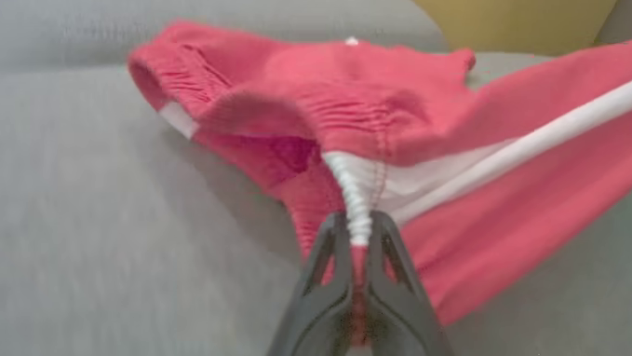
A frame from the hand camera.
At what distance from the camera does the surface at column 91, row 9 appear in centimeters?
43.6
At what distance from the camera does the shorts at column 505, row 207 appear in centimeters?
14.3
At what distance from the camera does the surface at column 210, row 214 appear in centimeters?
18.5
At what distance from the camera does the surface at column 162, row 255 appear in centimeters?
16.3
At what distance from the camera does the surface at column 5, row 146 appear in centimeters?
19.7
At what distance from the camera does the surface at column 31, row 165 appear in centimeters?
19.0
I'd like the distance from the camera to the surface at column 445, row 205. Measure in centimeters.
13.2
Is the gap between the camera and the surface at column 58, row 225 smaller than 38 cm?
yes
